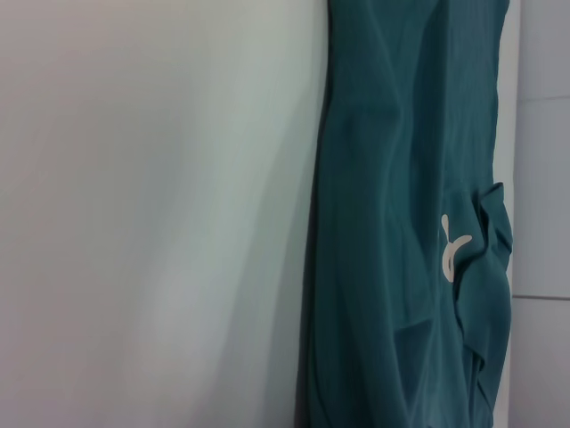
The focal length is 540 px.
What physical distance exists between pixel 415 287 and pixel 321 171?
12.5cm

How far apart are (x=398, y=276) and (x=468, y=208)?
7.05 inches

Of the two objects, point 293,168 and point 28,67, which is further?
point 293,168

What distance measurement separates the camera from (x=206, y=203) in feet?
0.510

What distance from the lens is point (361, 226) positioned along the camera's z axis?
0.211m

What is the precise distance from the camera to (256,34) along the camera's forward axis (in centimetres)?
18.2

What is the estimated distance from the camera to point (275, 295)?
191mm

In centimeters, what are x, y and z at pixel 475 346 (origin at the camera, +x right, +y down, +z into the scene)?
(17.9, 11.8, 50.2)

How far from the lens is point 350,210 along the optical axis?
21.3 centimetres

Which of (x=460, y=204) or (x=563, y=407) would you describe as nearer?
(x=460, y=204)

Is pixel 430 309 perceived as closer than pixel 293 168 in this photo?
No

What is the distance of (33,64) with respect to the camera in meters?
0.107

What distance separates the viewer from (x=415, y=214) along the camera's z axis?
0.325 m

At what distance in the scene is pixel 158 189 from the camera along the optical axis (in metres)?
0.138

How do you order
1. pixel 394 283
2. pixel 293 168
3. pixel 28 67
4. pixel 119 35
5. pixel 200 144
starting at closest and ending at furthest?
pixel 28 67 < pixel 119 35 < pixel 200 144 < pixel 293 168 < pixel 394 283

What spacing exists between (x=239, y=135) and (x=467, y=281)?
0.354 m

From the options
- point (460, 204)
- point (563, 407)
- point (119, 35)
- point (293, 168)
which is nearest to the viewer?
point (119, 35)

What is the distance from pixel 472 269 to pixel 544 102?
689 mm

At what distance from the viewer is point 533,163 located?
0.992 m

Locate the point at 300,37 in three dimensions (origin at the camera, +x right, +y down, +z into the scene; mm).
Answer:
(8, -70, 212)

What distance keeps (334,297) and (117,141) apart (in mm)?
111

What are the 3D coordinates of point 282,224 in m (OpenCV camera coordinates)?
(0.001, 0.002, 0.197)

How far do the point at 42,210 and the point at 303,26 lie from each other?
14.0 centimetres
